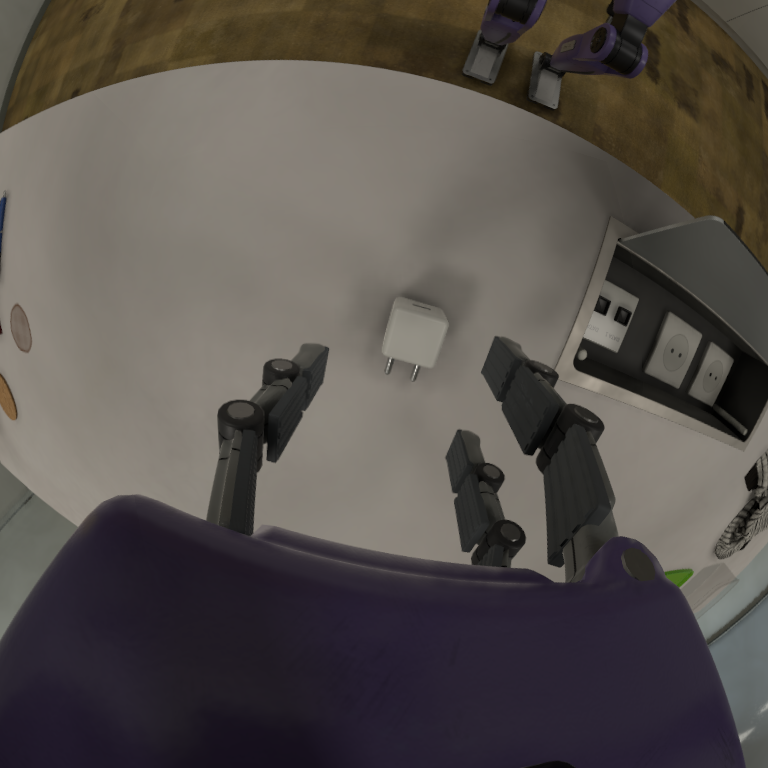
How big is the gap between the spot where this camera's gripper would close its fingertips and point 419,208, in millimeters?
139

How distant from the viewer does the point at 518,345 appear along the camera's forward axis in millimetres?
140

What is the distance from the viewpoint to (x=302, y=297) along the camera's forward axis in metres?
0.233

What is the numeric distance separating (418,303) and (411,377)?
5.2cm

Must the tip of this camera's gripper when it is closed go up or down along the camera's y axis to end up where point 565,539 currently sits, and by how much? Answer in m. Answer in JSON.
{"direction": "down", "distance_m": 0.025}

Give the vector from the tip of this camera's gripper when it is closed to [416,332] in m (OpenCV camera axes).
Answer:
(0.014, -0.039, 0.051)

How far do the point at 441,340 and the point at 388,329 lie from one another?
0.033 meters

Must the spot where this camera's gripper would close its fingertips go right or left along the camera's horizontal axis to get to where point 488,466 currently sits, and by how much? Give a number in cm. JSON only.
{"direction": "right", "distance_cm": 4.2}

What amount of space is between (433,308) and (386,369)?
0.053 m

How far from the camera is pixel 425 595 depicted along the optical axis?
0.028 m

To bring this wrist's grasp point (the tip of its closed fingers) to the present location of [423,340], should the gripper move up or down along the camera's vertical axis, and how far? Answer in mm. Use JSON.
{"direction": "up", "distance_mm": 34}

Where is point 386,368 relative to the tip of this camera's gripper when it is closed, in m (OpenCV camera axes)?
(-0.004, -0.018, 0.082)

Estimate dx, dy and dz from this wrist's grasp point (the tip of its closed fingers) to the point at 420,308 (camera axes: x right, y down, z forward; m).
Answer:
(0.017, -0.056, 0.058)

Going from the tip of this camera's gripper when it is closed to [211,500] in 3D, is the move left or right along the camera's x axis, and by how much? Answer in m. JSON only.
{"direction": "left", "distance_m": 0.048}

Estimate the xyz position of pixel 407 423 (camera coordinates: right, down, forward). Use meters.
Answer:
(0.020, 0.033, 0.272)

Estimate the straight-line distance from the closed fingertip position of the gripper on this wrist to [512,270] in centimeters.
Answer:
14.1

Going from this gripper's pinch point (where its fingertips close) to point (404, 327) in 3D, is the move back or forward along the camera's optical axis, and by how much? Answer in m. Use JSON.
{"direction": "forward", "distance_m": 0.051}

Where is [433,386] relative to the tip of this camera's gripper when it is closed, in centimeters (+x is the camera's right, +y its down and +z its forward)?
(3.3, -0.6, 11.0)

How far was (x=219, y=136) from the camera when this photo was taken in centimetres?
17.9

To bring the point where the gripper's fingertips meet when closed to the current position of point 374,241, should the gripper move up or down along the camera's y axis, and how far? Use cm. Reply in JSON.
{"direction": "up", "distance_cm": 10.6}
